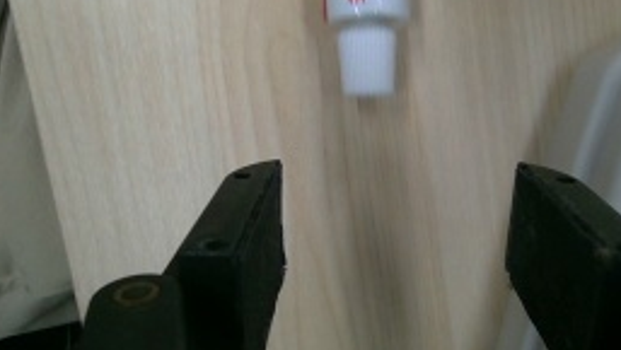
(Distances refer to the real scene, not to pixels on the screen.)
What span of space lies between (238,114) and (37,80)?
56 millimetres

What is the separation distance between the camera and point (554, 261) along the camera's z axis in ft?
0.26

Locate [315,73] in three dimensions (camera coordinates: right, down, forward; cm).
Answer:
(0.2, -2.8, 14.4)

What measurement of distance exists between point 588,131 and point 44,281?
0.754 ft

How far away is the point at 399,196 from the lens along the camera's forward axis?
14.8 cm

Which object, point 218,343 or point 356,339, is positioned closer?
point 218,343

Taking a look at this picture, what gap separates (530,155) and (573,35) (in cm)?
3.5

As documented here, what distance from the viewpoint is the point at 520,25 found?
14.0cm

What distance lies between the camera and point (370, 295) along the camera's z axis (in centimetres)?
15.3

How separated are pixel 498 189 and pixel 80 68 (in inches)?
4.77

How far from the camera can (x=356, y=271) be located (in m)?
0.15

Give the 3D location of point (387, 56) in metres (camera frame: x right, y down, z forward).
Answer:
(0.019, -0.029, 0.128)

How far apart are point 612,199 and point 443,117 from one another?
48mm

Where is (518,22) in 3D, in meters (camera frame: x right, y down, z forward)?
(0.057, -0.042, 0.140)

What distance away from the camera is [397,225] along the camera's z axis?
150 mm

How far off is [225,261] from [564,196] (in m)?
0.05

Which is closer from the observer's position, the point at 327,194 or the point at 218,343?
the point at 218,343

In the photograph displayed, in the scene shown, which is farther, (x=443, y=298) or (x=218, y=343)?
(x=443, y=298)

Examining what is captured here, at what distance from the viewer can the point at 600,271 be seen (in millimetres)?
67

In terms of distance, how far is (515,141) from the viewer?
0.474ft

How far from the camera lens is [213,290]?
72mm
